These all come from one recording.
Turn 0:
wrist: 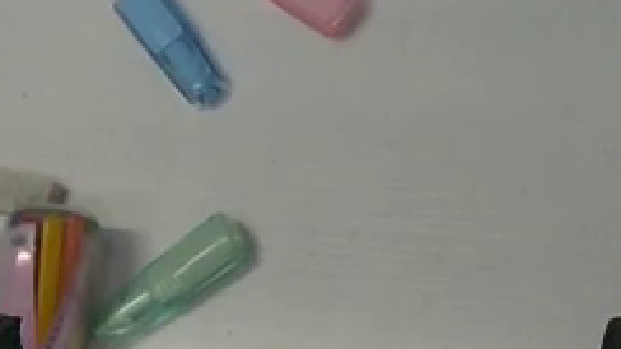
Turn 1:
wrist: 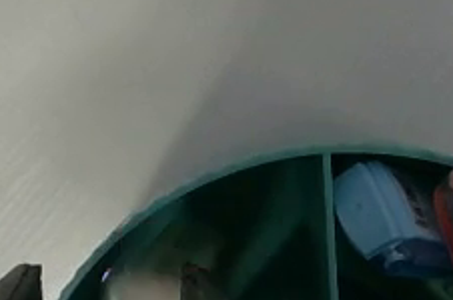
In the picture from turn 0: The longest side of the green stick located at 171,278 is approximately 8.7 cm.
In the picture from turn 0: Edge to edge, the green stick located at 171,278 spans 2.8 cm.
